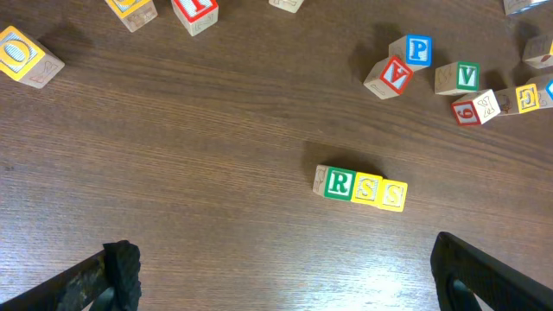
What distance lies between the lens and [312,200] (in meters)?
0.302

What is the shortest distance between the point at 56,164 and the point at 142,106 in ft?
0.292

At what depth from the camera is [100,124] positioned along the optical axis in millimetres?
253

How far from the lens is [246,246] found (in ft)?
0.942

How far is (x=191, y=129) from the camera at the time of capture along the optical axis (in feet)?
0.889

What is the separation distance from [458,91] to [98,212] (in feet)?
1.278

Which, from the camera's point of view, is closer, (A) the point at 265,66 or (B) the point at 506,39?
(A) the point at 265,66

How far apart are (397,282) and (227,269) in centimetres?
20.1

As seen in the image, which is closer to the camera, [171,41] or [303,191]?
[171,41]

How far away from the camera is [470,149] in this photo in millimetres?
346

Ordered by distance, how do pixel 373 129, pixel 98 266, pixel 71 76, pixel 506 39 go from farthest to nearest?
pixel 506 39, pixel 373 129, pixel 71 76, pixel 98 266

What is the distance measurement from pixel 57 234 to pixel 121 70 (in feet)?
0.519

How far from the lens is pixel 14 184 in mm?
239

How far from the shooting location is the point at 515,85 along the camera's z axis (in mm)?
359

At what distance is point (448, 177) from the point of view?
340 mm

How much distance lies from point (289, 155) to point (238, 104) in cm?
7.2

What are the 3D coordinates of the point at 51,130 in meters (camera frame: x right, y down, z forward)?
(-0.198, -0.023, 0.244)

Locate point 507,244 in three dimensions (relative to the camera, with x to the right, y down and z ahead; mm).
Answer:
(304, 115, 365)

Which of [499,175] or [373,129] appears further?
[499,175]

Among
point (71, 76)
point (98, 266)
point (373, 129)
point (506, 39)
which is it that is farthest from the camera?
point (506, 39)

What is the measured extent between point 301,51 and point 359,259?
23.8 cm

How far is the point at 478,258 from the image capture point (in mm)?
72

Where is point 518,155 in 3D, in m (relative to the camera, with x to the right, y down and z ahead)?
(0.318, -0.002, 0.364)
